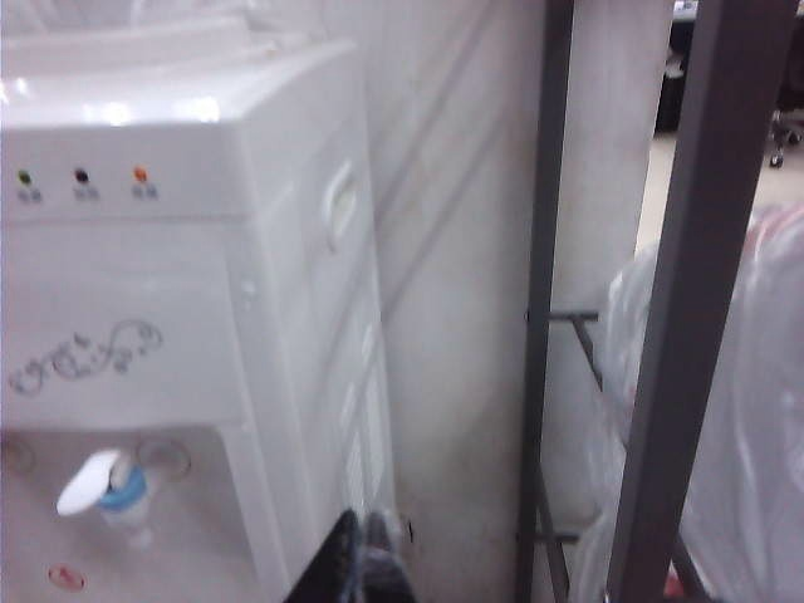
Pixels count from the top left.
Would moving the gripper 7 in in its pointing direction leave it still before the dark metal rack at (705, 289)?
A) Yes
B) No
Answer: B
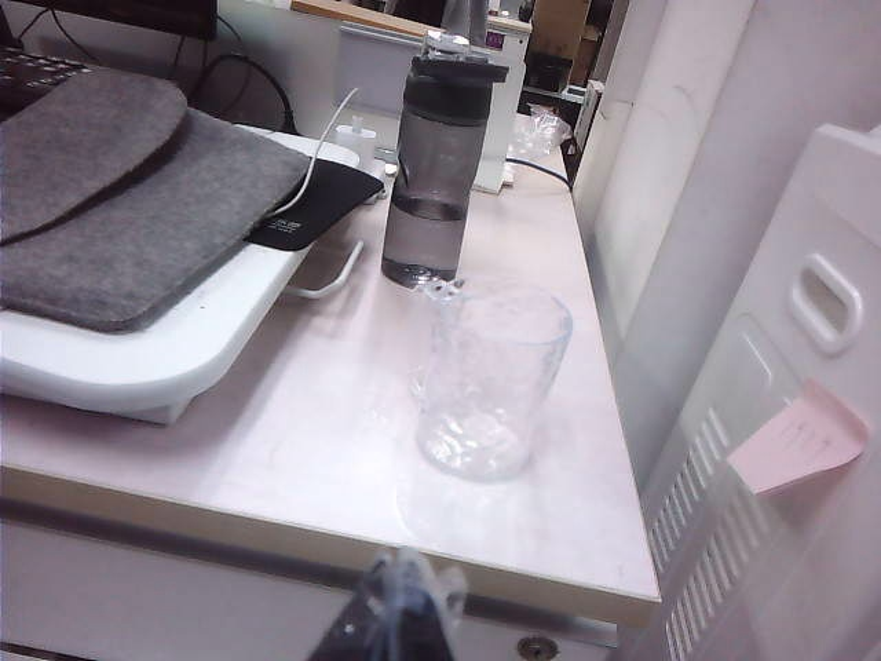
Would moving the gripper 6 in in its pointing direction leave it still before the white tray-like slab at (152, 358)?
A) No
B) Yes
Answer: B
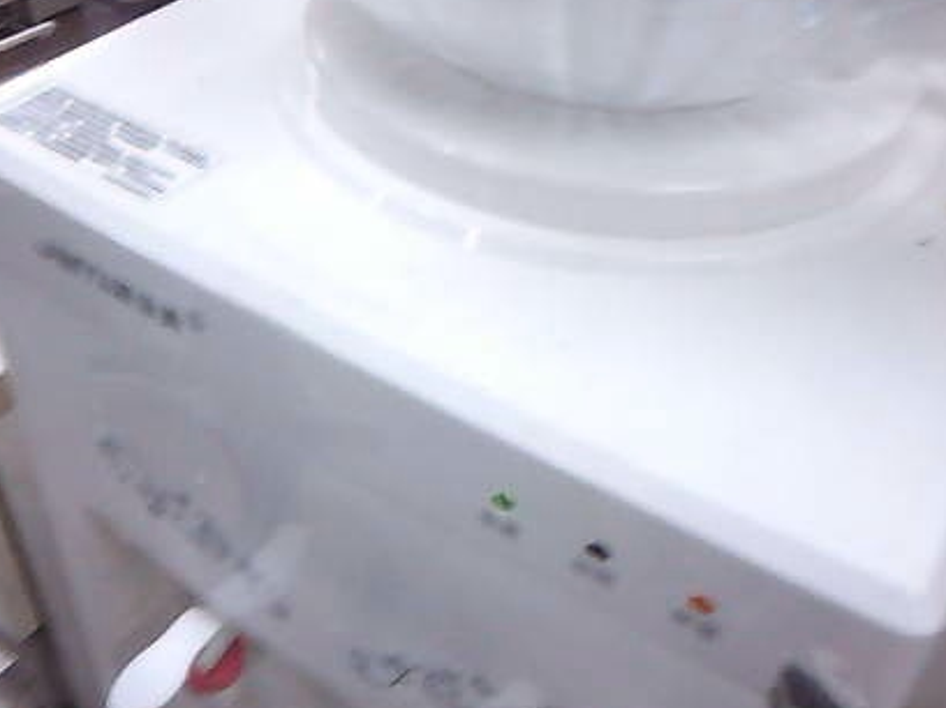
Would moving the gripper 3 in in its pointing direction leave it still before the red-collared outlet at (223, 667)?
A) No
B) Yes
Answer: B
